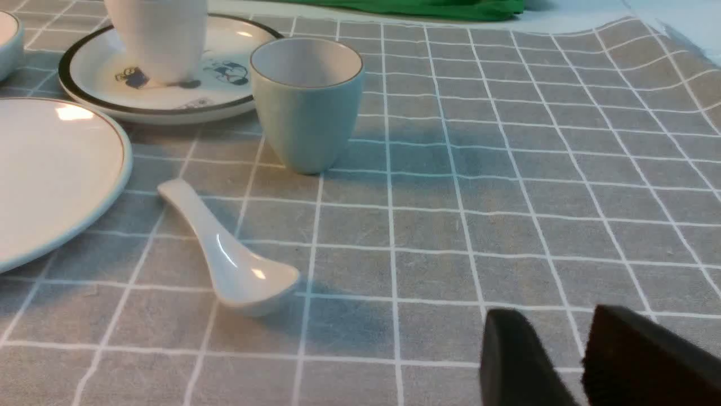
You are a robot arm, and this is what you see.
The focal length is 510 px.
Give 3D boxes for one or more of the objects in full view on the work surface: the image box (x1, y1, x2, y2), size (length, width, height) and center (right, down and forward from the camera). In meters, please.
1. white ceramic spoon: [158, 179, 300, 317]; [0.131, 0.035, 0.028]; [-0.084, 0.023, 0.294] m

